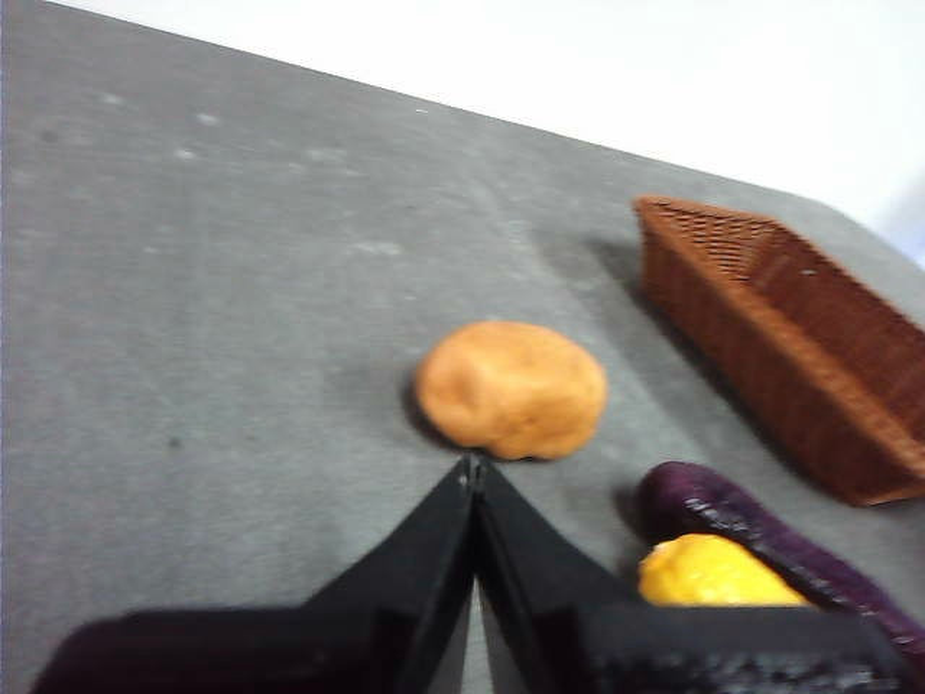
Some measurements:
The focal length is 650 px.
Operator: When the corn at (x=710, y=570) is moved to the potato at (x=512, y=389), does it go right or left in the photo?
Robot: left
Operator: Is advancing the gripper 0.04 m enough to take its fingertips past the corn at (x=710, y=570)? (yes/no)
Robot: No
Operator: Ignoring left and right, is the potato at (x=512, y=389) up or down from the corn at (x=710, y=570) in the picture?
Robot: up
